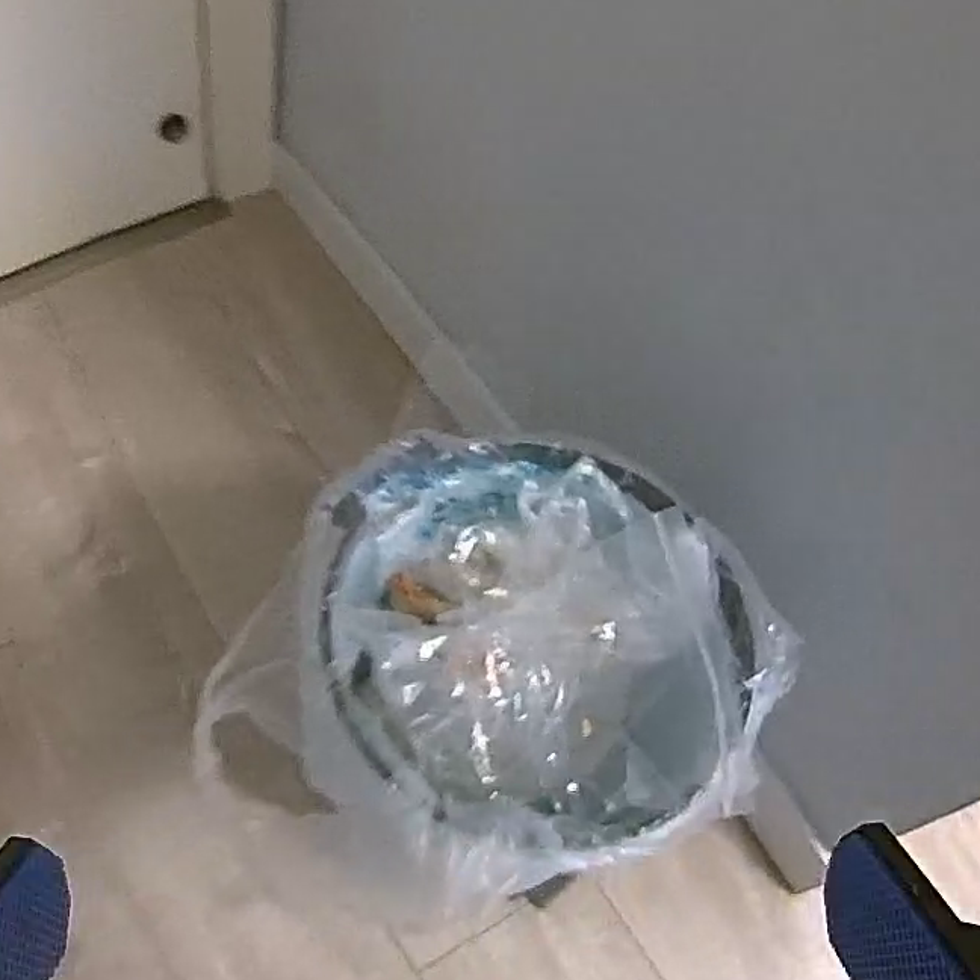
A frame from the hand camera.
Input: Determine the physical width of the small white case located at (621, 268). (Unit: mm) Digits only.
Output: Not in this picture.
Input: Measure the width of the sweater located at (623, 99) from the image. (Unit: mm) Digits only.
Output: Not found.
